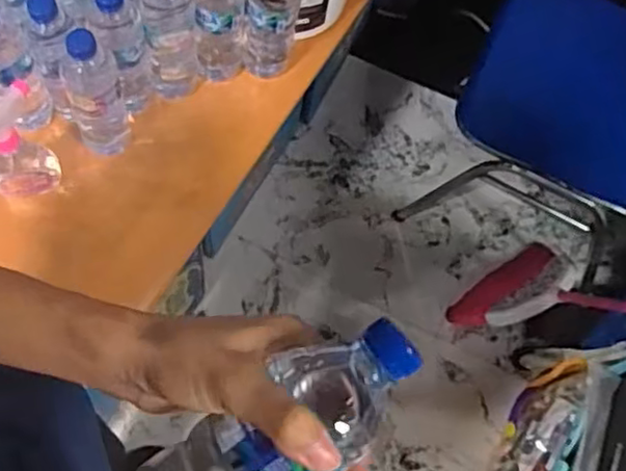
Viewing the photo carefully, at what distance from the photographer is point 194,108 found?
961 mm

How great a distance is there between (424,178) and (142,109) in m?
1.092

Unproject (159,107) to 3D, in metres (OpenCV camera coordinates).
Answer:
(-0.221, -0.184, 0.953)

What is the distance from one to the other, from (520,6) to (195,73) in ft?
2.816

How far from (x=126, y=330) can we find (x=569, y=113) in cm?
144.4

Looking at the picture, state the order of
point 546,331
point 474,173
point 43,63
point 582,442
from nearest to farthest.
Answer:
point 43,63 → point 582,442 → point 474,173 → point 546,331

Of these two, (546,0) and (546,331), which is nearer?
(546,0)

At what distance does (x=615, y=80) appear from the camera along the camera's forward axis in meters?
1.576

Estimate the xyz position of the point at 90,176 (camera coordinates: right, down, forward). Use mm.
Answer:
(-304, -81, 897)

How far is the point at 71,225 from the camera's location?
2.894 feet

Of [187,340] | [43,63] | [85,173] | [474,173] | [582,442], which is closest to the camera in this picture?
[187,340]

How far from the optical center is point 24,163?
82.5 centimetres

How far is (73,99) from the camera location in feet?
2.514

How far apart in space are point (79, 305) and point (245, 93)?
64.0 centimetres

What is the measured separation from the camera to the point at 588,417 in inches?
47.15

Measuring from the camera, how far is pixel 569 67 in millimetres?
1565

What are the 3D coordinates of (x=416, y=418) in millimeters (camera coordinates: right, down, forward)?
(240, 438, 1704)

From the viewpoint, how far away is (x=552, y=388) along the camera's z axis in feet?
4.795

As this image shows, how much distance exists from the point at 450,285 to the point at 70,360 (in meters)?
1.510

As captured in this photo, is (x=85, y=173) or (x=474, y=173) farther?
(x=474, y=173)

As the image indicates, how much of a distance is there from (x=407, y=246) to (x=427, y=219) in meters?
0.098

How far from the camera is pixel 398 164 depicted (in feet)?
6.277

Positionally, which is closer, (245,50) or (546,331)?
(245,50)
